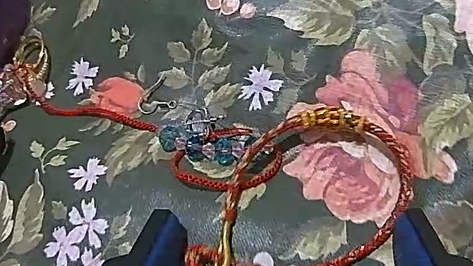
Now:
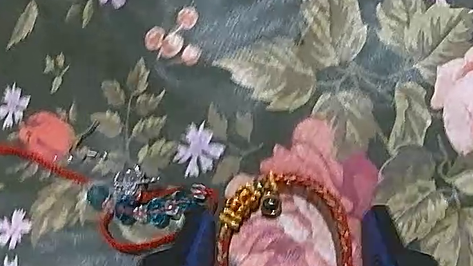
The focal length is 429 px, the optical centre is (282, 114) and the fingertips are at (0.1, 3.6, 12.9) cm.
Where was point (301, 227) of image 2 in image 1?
[357, 145]
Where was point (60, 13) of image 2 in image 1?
out of view
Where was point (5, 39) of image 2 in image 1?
[71, 20]
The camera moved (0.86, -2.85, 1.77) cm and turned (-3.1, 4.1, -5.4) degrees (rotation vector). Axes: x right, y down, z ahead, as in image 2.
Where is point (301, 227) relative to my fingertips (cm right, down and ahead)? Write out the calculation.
Same point in image 1: (357, 145)
Lens distortion: small
Corrected for the turn = (357, 145) rotated by (3.1, -4.1, 5.4) degrees = (323, 127)
Parallax in y = 127 - 227 = -100 px
Pixels from centre = 127 - 114 = 13 px
Depth = (focal length * move down - pixels from centre * move ahead) / parallax = (429 * (-2.85) - 13 * 1.77) / (-100) = (-1222.65 - 23.01) / (-100) = -1245.66 / (-100) = 12.5 cm
Right of the camera = (x - centre x) * depth / focal length = (301 - 282) * 12.5 / 429 = 0.6 cm
Down from the camera = (y - centre y) * depth / focal length = (227 - 114) * 12.5 / 429 = 3.3 cm
From the fingertips = (right, down, depth) - fingertips = (0.6, 3.3, 12.5) - (0.1, 3.6, 12.9) = (0.5, -0.3, -0.4) cm
Between the fingers? yes
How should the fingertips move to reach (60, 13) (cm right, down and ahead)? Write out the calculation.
Same point in image 1: out of view, so can't triangulate
Depth by eye: about 13.5 cm
Right of the camera: about -7.9 cm
Down from the camera: about -3.6 cm
From the fingertips = (right, down, depth) - fingertips = (-7.9, -3.6, 13.5) - (0.1, 3.6, 12.9) = (-8.0, -7.2, 0.6) cm
Between the fingers? no
